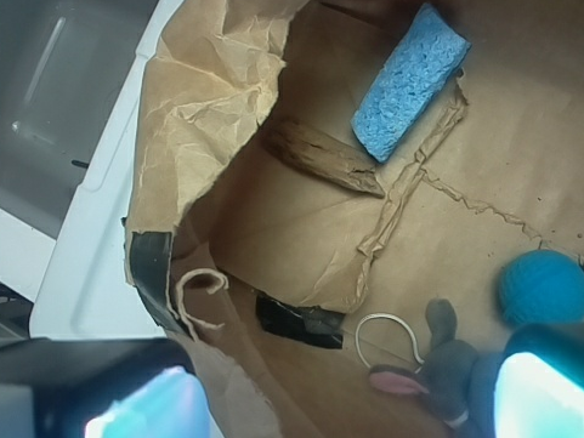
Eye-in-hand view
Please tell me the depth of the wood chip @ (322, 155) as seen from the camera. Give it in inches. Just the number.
7.9
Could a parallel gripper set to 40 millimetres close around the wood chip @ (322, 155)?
yep
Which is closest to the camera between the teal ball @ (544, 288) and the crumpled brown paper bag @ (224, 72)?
crumpled brown paper bag
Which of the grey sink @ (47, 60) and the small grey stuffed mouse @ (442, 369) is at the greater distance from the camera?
grey sink
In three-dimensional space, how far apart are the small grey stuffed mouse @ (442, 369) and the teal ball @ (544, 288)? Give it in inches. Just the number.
2.4
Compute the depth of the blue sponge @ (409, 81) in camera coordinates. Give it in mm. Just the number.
181
